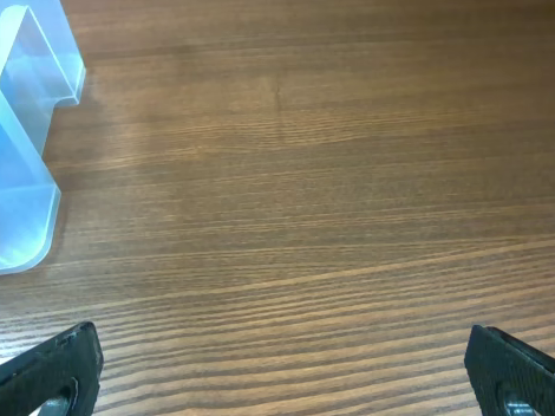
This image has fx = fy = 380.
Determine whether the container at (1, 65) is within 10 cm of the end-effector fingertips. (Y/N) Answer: N.
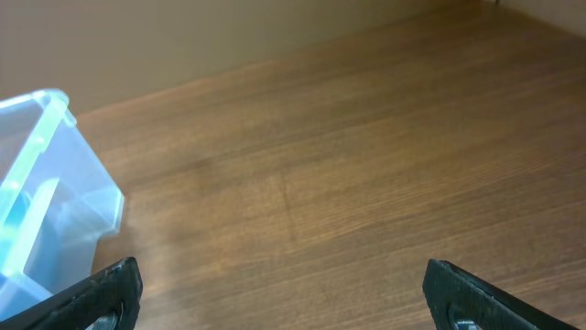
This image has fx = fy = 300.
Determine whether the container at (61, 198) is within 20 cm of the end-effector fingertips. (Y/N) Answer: N.
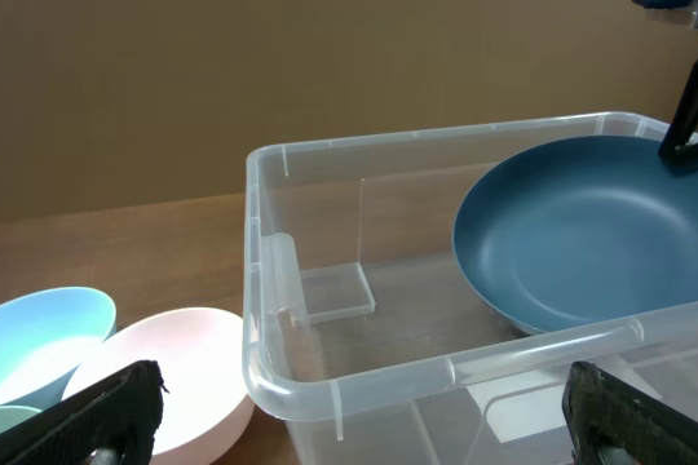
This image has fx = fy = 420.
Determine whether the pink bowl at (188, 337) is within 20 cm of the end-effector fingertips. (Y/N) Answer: N.
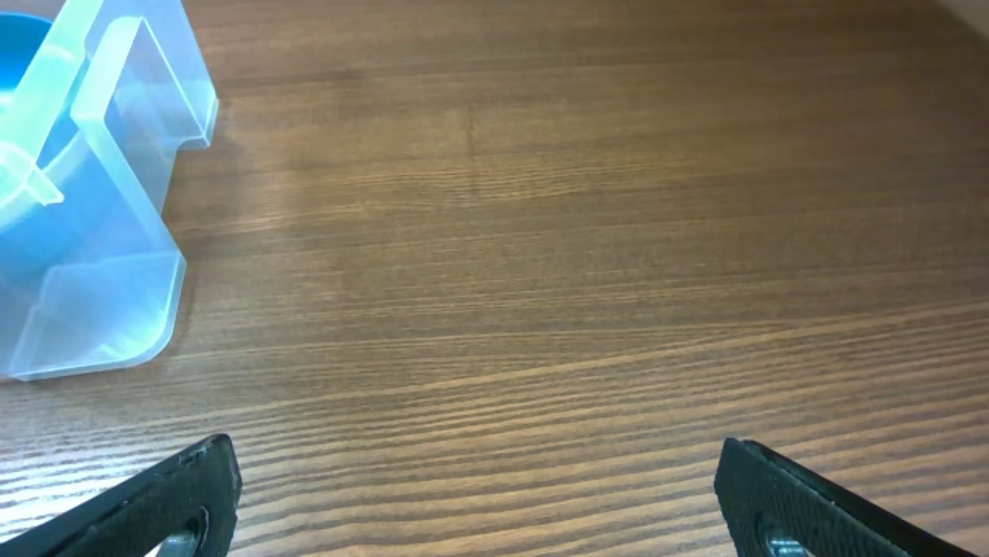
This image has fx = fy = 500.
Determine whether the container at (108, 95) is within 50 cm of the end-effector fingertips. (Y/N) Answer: Y.
